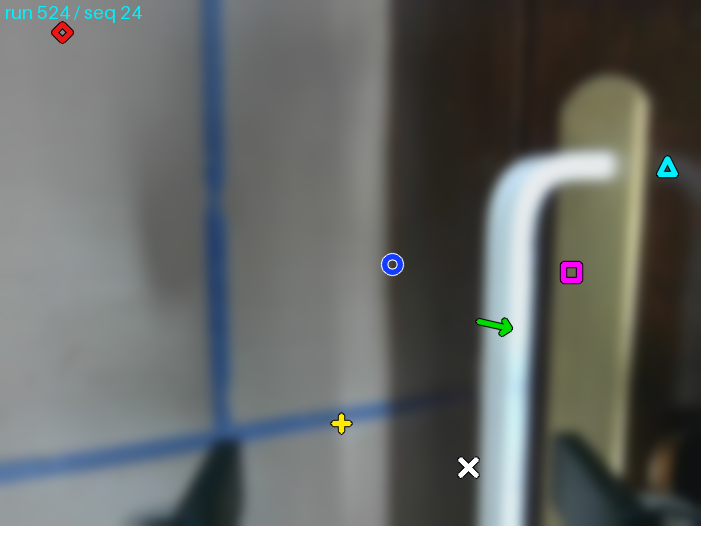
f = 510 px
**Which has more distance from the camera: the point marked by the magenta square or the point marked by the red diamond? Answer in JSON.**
{"result": "point marked by the red diamond"}

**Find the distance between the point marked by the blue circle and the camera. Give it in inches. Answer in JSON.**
{"result_in": 11.3}

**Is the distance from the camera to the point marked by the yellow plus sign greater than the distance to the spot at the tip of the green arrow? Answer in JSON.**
{"result": true}

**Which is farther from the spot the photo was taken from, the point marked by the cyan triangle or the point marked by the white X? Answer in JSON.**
{"result": "point marked by the white X"}

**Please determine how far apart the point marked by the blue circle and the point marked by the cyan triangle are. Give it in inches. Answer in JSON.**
{"result_in": 6.7}

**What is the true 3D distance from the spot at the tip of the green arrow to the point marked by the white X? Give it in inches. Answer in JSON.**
{"result_in": 4.6}

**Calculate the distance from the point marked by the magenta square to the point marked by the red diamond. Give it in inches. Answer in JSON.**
{"result_in": 9.2}

